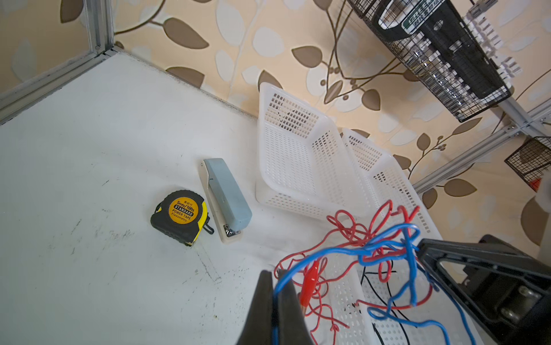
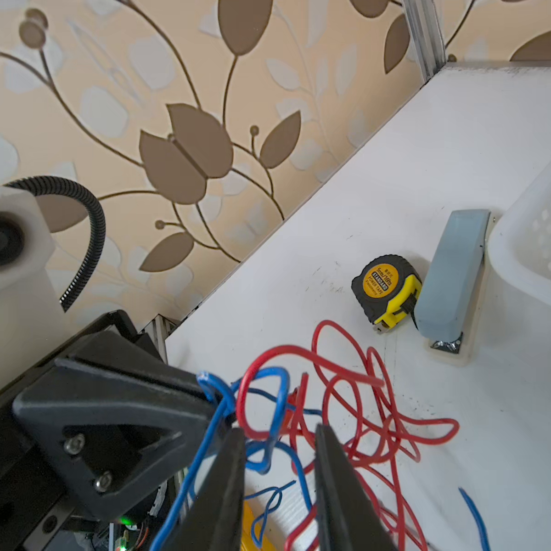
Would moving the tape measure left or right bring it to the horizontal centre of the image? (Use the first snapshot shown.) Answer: right
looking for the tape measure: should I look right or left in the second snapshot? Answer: right
